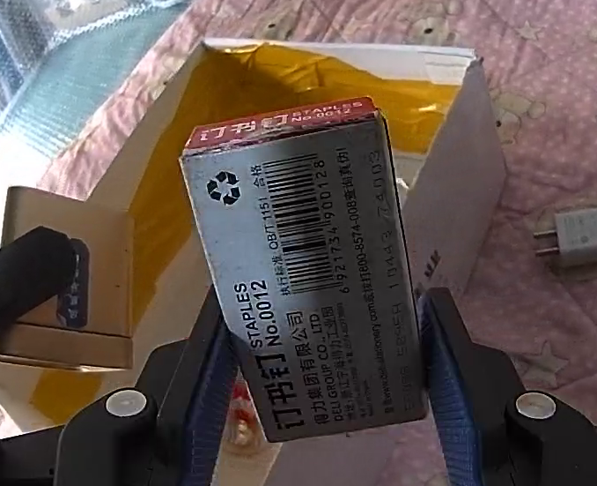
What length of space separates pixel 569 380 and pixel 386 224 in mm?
248

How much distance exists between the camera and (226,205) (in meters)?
0.098

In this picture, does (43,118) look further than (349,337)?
Yes

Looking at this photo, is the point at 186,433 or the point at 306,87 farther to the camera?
the point at 306,87

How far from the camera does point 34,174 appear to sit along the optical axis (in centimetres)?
68.1

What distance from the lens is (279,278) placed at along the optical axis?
102mm

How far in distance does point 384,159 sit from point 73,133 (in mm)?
687

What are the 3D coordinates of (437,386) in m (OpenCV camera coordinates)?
(0.027, 0.029, 0.105)

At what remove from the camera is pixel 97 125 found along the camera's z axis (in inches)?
22.89

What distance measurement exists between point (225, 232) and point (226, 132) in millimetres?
18

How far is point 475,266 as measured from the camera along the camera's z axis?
1.136ft

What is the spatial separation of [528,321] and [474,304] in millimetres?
38

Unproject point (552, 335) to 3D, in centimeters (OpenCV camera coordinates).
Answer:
(15.2, 6.0, 30.1)

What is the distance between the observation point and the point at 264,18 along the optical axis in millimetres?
555

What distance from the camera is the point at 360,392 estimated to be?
0.113 metres

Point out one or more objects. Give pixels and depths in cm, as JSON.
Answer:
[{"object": "cardboard box", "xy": [456, 184], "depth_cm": 28.8}, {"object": "gold tin", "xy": [106, 278], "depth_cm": 16.4}, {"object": "white charger plug", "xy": [588, 242], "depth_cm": 29.8}]

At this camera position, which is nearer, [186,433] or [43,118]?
[186,433]

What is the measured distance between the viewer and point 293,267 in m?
0.101
